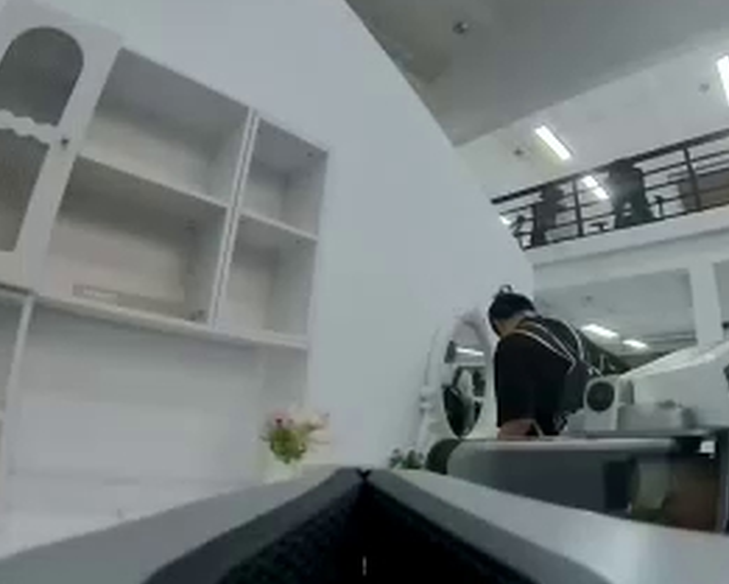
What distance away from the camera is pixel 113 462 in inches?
38.52

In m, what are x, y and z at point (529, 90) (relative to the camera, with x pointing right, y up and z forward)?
(2.215, 2.677, 5.082)

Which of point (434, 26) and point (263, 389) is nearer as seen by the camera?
point (263, 389)

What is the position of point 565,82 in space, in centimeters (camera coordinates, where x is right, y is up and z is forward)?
(259.4, 267.0, 475.5)

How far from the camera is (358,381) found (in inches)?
62.83

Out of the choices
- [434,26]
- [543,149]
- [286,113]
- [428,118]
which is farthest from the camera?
[543,149]

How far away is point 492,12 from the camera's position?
4.84 metres

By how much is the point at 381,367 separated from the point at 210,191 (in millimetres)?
938

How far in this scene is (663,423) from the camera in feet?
0.61

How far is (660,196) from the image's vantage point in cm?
404.3

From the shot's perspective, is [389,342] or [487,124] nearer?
[389,342]

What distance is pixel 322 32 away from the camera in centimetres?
174.2

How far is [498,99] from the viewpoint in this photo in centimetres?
536.0

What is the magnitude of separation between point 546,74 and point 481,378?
15.306ft

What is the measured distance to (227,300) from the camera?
1.25 m

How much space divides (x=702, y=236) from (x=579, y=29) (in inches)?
121.48

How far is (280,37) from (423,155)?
36.36 inches

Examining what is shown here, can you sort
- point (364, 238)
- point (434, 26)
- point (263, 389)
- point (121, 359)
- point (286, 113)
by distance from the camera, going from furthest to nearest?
point (434, 26)
point (364, 238)
point (286, 113)
point (263, 389)
point (121, 359)

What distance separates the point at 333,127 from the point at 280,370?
1.04m

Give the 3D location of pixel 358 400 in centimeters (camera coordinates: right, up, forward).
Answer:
(-2.1, -41.6, 158.3)

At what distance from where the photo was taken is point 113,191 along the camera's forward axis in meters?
0.98

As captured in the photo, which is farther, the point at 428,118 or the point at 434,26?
the point at 434,26

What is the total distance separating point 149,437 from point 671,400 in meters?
1.19
